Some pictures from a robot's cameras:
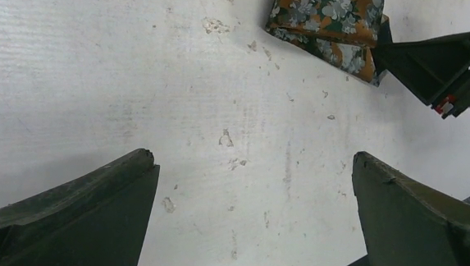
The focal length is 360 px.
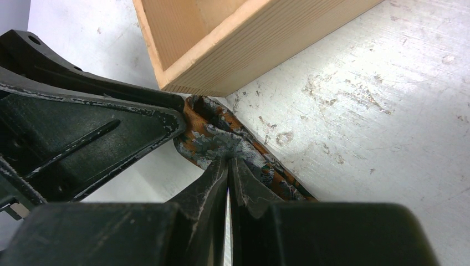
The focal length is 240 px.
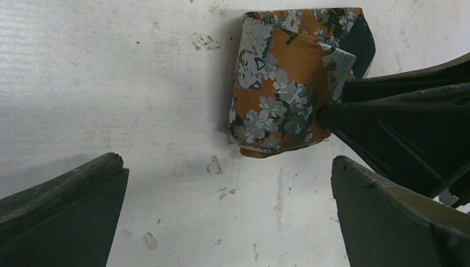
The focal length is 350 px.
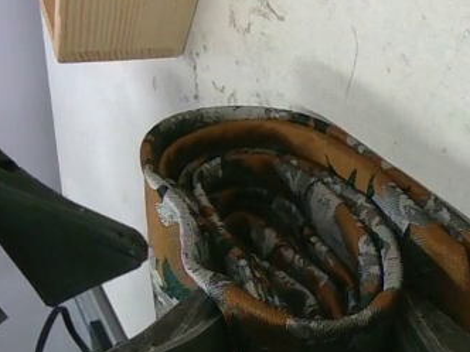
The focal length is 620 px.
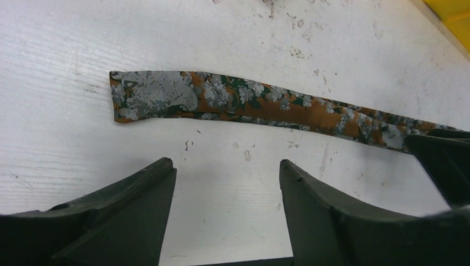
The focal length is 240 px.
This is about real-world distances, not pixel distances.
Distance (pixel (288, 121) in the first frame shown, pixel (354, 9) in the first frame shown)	10.2 cm
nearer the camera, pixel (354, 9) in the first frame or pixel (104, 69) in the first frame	Pixel (104, 69) in the first frame
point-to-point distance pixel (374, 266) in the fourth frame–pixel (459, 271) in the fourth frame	1.8 cm
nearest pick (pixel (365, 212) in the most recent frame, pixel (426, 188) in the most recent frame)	Pixel (365, 212) in the most recent frame
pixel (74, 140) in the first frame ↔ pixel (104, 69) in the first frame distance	4.1 cm
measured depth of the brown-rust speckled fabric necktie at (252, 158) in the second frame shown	14.1 cm
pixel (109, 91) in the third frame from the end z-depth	17.9 cm
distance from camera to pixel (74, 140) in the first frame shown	19.7 cm
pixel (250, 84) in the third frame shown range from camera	20.2 cm
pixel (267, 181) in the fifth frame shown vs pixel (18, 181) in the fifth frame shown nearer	Pixel (18, 181) in the fifth frame shown
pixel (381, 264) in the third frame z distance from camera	9.7 cm
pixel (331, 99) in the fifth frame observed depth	28.3 cm
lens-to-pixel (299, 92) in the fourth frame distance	19.3 cm
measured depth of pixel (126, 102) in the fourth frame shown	39.1 cm
